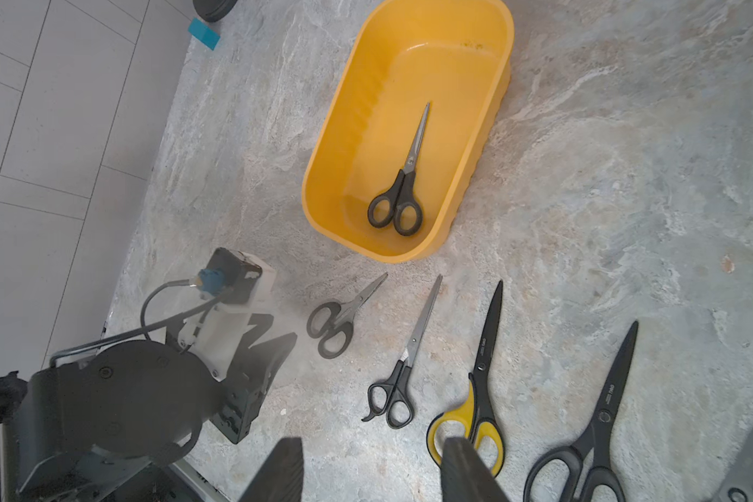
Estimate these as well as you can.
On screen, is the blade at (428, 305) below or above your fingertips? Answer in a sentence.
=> The blade at (428, 305) appears above the fingertips in the picture.
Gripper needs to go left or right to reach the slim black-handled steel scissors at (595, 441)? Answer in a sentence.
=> The slim black-handled steel scissors at (595, 441) is positioned to the gripper's right.
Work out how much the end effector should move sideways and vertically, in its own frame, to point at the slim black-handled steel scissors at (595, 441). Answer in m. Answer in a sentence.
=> It's 0.181 m to the right and 0.177 m down in the gripper's frame.
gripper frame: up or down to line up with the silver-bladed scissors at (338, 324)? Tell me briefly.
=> Move the gripper down.
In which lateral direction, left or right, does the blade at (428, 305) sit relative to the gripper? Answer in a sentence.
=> In the photo, the blade at (428, 305) is found to the right of the gripper.
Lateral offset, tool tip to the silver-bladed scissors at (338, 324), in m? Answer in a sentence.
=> The side-to-side move that centers the gripper on the silver-bladed scissors at (338, 324) is 0.042 m to the left.
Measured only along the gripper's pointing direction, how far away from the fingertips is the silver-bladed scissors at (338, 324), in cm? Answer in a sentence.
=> The axial distance from the jaws to the silver-bladed scissors at (338, 324) is 28.8 cm.
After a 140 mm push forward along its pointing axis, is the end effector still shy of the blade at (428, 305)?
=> Yes.
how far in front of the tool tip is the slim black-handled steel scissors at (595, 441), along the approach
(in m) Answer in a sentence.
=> In the gripper's forward direction, the gap from the tips to the slim black-handled steel scissors at (595, 441) measures 0.137 m.
